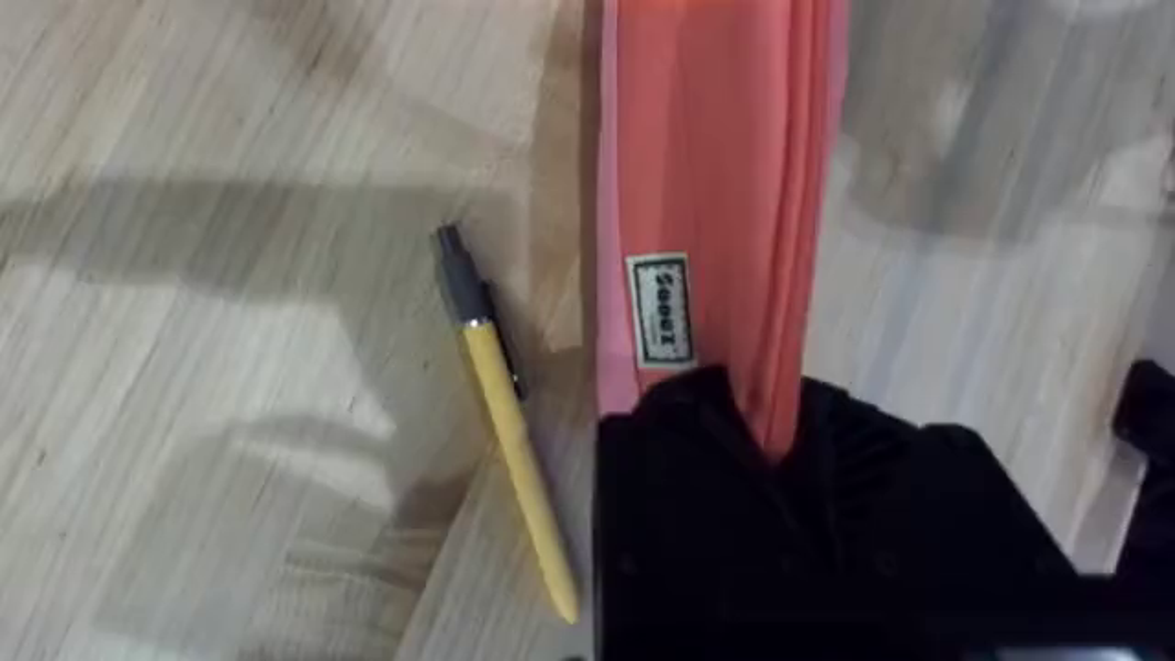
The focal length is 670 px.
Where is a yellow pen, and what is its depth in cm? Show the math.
Pixel: (503, 421)
Edge pixels: (445, 227), (576, 617)
Size in the image = sqrt((576 - 445)**2 + (617 - 227)**2) = 411 px
True size ~ 14.6 cm
Distance = focal length * true size / size in the image = 670 * 14.6 / 411 = 23.8 cm
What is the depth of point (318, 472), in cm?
21.3
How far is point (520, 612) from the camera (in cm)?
24.0
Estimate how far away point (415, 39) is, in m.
0.220
